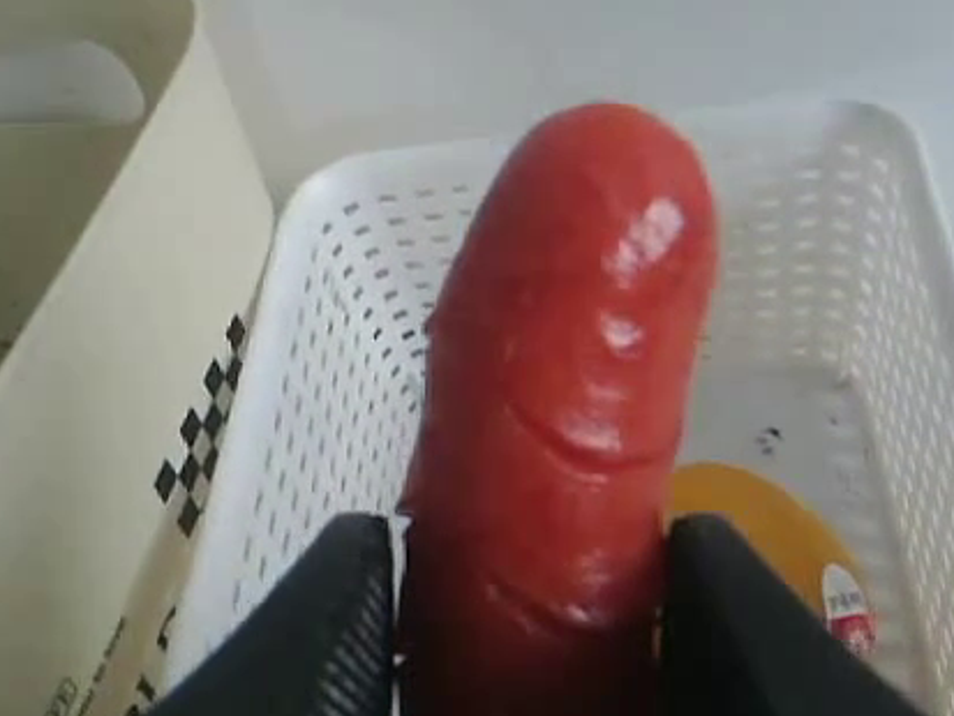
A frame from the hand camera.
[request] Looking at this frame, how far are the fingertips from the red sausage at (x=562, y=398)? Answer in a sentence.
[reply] Distance from the claw tips to the red sausage is estimated at 3.1 cm.
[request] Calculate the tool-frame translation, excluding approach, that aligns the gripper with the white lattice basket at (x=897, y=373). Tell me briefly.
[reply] Go 8.7 cm right and 3.9 cm down.
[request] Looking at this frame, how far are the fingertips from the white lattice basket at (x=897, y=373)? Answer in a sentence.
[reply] Distance from the claw tips to the white lattice basket is estimated at 16.8 cm.
